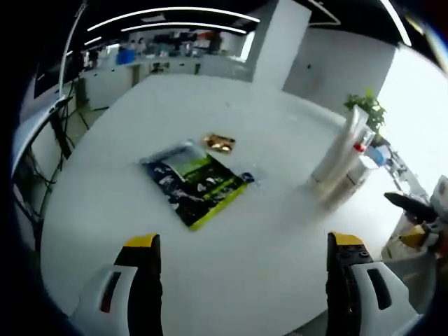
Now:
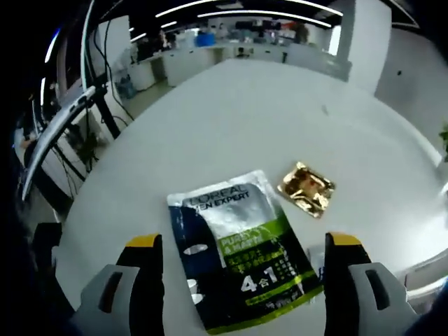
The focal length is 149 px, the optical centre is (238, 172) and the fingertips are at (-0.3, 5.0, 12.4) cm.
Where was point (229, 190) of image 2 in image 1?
[175, 148]
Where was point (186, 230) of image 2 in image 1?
[157, 172]
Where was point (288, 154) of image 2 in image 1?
[203, 131]
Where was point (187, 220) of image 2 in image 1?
[156, 167]
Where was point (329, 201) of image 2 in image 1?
[234, 147]
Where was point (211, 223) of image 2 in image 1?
[169, 164]
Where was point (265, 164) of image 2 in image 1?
[190, 136]
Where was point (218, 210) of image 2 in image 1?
[172, 157]
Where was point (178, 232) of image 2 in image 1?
[152, 174]
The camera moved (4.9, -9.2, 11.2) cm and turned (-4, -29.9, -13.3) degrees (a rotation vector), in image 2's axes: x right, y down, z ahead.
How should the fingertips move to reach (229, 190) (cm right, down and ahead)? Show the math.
Same point in image 1: (175, 148)
Lens distortion: small
Without the rotation = (175, 148) rotated by (4, 29.9, 13.3) degrees = (263, 135)
Disparity in y = 135 - 190 = -55 px
Pixels from centre = 135 - 172 = -37 px
Depth = (focal length * move down - pixels from centre * move ahead) / disparity = (149 * (-9.2) - (-37) * 11.2) / (-55) = (-1370.8 - (-414.4)) / (-55) = -956.4 / (-55) = 17.4 cm
Right of the camera = (x - centre x) * depth / focal length = (229 - 238) * 17.4 / 149 = -1.1 cm
Down from the camera = (y - centre y) * depth / focal length = (190 - 172) * 17.4 / 149 = 2.1 cm
From the fingertips = (right, down, depth) - fingertips = (-1.1, 2.1, 17.4) - (-0.3, 5.0, 12.4) = (-0.8, -2.9, 5.0) cm
Between the fingers? no
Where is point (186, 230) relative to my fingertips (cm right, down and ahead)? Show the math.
Same point in image 1: (157, 172)
Lens distortion: too large to triangulate
Depth ≈ 13.5 cm
Right of the camera ≈ -5.2 cm
Down from the camera ≈ 5.9 cm
From the fingertips = (right, down, depth) - fingertips = (-5.2, 5.9, 13.5) - (-0.3, 5.0, 12.4) = (-4.9, 0.9, 1.1) cm
Between the fingers? maybe
